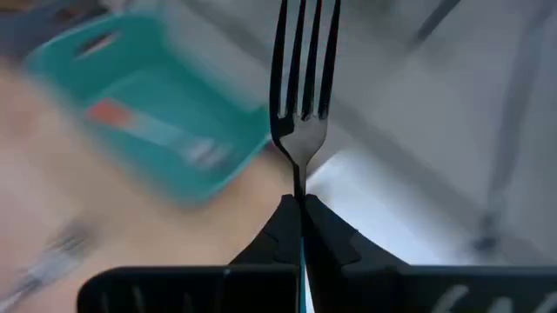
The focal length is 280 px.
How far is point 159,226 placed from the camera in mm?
280

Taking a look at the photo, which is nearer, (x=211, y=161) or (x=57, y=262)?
(x=57, y=262)

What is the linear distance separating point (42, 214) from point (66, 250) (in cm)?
4.2

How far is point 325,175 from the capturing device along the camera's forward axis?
0.966ft

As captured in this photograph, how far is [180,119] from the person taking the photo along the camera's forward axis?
13.29 inches

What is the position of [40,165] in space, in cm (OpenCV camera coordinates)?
(-23.0, 0.7, 27.3)

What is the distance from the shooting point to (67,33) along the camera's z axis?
26.0cm

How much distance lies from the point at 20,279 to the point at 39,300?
0.94 inches

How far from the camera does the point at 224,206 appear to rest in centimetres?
30.9

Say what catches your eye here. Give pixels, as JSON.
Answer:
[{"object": "white bin", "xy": [392, 200]}]

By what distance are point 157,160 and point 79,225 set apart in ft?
0.304

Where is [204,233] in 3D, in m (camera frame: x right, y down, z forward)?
(-0.073, 0.077, 0.289)

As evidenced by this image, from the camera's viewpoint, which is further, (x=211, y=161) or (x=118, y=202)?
(x=211, y=161)

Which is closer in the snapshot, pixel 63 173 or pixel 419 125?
pixel 63 173

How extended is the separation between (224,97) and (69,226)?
0.202m

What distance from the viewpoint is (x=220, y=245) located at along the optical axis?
0.289 metres

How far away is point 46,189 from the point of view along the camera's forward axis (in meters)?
0.265

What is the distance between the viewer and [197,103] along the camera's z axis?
35.2 centimetres
